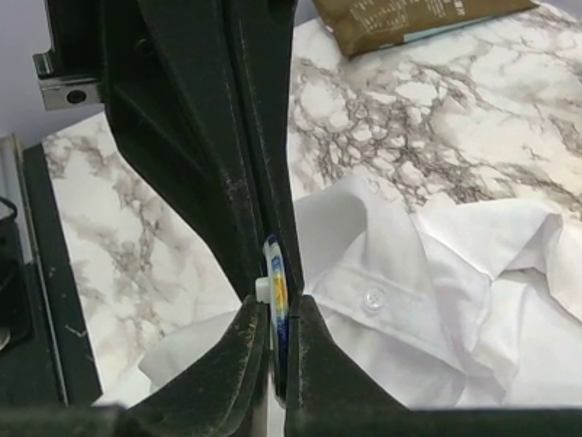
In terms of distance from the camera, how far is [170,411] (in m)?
0.08

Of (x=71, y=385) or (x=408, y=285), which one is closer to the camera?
(x=408, y=285)

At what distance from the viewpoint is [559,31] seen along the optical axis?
0.73 m

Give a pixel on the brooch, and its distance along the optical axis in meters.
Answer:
[273,293], 0.146 meters

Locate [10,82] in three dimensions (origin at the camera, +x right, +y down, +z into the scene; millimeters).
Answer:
(-384, -187, 792)

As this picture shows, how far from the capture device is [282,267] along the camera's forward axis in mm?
153

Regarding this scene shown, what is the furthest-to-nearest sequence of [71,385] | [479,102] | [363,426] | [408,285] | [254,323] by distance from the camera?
[479,102]
[71,385]
[408,285]
[254,323]
[363,426]

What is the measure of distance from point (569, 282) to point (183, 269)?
0.36 m

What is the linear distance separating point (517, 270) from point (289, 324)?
0.41 metres

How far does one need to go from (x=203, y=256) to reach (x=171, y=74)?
1.521ft

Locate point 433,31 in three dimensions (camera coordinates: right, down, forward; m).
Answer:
(0.192, -0.252, 0.766)

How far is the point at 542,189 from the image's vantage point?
55.5 centimetres

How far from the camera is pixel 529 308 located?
1.509 feet

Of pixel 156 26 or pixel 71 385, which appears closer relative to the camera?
pixel 156 26

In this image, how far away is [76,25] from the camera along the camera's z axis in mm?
173

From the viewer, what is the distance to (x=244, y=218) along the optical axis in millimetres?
149

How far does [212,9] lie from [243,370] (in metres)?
0.09

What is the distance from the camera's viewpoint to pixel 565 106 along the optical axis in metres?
0.63
